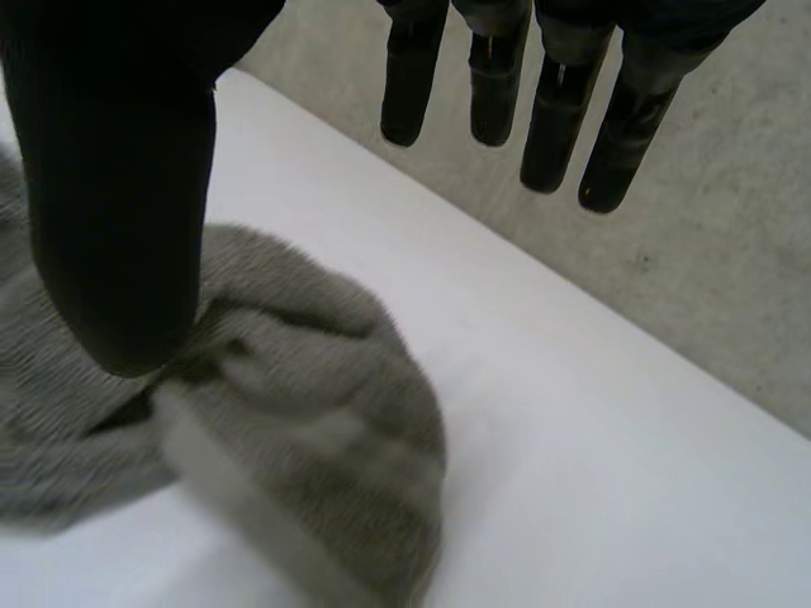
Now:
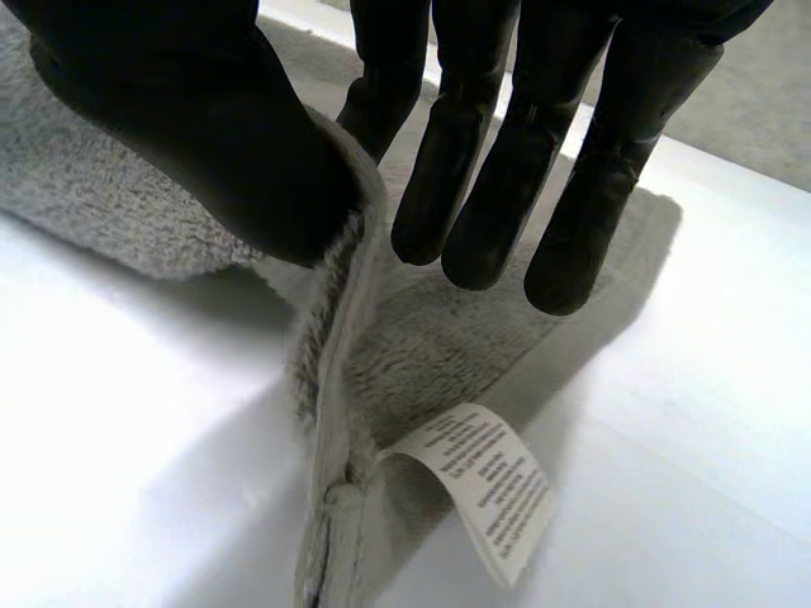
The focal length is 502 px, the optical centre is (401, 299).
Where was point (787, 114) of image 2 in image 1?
[762, 377]
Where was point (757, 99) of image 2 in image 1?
[738, 355]
